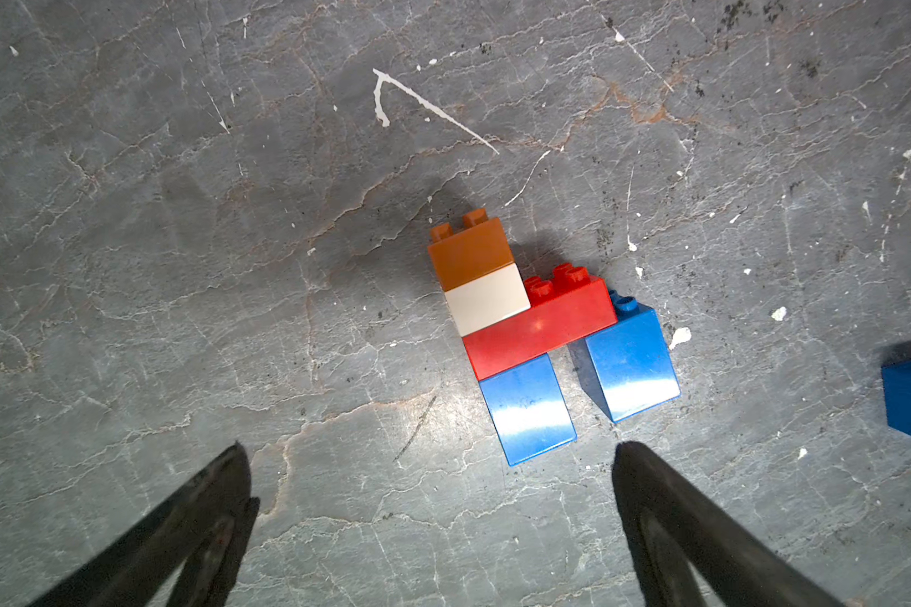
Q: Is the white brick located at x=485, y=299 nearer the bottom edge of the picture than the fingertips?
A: no
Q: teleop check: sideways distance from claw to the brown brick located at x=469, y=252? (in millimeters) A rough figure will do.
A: 13 right
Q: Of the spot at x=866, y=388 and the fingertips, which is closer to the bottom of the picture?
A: the fingertips
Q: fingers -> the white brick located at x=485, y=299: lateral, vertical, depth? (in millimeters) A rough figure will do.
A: 20 right, 7 up, 67 forward
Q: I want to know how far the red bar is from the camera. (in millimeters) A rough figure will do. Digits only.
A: 154
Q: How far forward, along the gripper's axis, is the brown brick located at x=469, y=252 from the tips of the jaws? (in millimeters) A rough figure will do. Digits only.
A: 74
